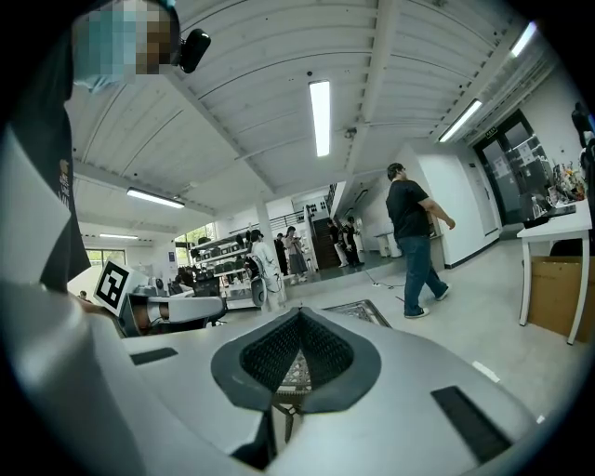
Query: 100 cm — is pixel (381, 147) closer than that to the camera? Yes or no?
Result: no
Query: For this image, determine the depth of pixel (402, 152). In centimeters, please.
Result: around 258.9 cm
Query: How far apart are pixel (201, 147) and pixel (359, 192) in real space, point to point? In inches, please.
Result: around 198.0 in
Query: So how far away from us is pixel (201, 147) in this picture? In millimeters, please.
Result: around 1599 mm
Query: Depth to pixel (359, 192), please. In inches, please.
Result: around 196.0 in
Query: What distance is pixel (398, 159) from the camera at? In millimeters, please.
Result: around 2815 mm
